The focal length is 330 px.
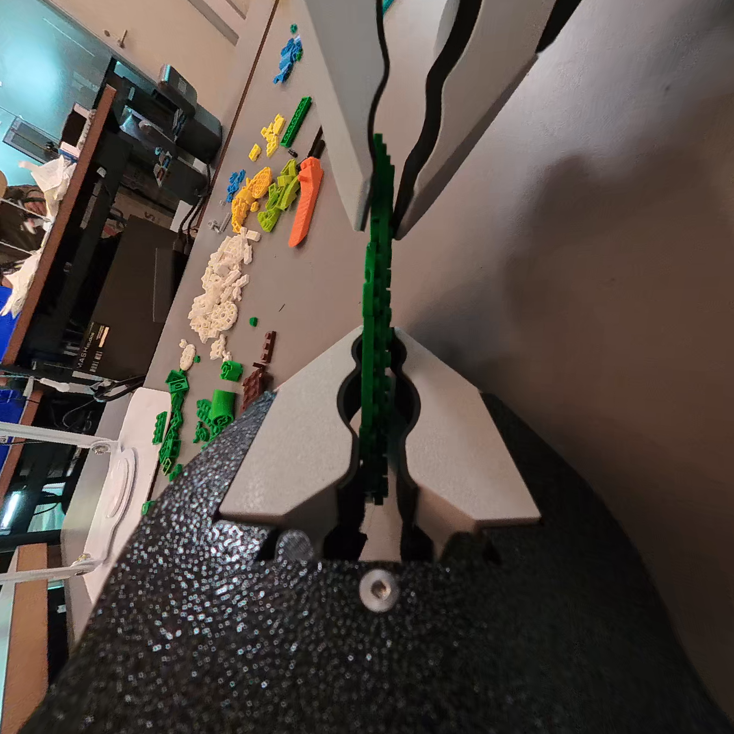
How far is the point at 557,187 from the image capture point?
0.126 metres

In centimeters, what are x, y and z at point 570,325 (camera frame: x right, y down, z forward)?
(7.1, -1.5, 11.1)

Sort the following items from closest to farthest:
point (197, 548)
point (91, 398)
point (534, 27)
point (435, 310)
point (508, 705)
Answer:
point (508, 705) < point (197, 548) < point (534, 27) < point (435, 310) < point (91, 398)

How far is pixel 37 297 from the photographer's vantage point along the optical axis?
4.112 feet

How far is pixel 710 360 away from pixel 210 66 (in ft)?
16.129

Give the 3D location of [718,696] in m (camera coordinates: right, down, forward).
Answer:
(0.079, 0.074, 0.072)

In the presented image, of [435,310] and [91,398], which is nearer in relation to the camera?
[435,310]

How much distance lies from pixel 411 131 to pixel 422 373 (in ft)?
0.571

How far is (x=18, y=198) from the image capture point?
1.382 m

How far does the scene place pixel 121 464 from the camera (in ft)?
1.273

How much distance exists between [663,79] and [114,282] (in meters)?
0.636

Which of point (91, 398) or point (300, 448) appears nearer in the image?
point (300, 448)

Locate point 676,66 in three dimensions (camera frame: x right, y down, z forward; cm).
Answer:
(10.6, -10.3, 10.7)

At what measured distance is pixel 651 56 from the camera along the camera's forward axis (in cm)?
11.4

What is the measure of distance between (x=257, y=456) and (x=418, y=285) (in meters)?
0.117

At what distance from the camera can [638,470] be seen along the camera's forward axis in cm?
9.0

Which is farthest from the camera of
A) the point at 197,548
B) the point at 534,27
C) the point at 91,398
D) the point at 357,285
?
the point at 91,398

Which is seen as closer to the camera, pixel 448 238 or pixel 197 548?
pixel 197 548

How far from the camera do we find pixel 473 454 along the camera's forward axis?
76mm

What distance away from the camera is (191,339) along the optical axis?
0.367 meters

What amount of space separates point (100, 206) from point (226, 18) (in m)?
3.604

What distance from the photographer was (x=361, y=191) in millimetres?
108

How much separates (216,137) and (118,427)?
1.461 ft
